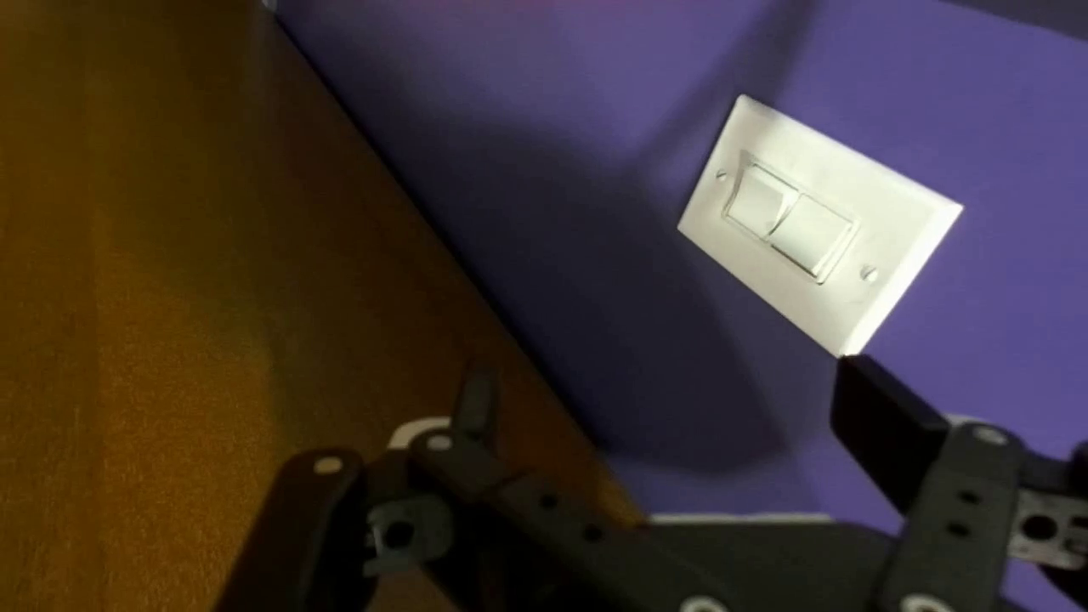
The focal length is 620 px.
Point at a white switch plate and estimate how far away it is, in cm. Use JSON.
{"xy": [904, 215], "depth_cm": 25.5}
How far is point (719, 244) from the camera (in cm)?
33.4
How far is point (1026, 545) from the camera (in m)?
0.114
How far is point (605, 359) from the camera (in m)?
0.426
